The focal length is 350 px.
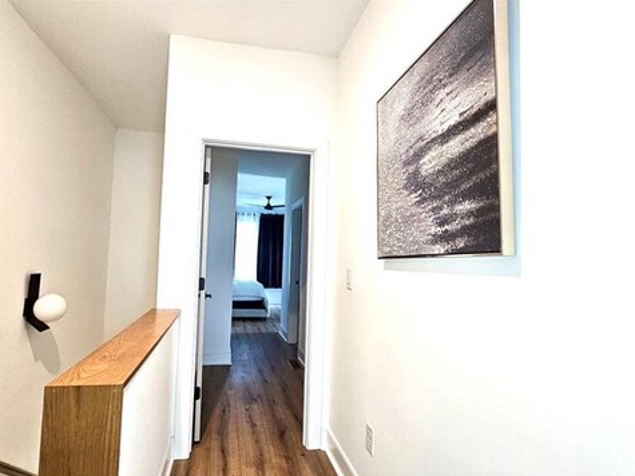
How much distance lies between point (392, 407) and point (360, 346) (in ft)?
1.26

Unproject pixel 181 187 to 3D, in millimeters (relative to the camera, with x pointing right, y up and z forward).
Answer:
(-856, 313, 2118)

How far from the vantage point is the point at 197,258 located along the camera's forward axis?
215cm

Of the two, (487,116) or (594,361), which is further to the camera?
(487,116)

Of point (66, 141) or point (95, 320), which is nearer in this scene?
point (66, 141)

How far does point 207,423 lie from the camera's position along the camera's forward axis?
2.52 meters

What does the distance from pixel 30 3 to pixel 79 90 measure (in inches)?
38.7

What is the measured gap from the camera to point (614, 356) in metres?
0.74

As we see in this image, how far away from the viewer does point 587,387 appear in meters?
0.79

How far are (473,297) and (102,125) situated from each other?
3.62 meters

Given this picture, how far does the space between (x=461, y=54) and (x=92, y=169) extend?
3.20 metres

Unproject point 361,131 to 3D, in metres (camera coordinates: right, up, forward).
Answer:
(0.23, 0.59, 1.98)

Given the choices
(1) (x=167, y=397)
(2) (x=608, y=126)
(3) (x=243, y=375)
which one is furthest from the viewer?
(3) (x=243, y=375)

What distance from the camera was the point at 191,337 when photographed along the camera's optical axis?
2.14 m

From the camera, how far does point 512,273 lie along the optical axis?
99cm

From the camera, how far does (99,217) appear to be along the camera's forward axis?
328 centimetres

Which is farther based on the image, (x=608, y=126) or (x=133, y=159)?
(x=133, y=159)

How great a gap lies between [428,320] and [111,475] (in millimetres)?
1086

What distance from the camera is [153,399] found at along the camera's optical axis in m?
1.44

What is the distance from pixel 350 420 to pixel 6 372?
2017 millimetres

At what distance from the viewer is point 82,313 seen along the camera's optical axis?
2.95 m

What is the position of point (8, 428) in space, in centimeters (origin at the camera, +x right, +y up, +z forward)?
(-185, -114, 193)

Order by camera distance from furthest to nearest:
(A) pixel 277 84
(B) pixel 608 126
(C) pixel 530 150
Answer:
(A) pixel 277 84
(C) pixel 530 150
(B) pixel 608 126
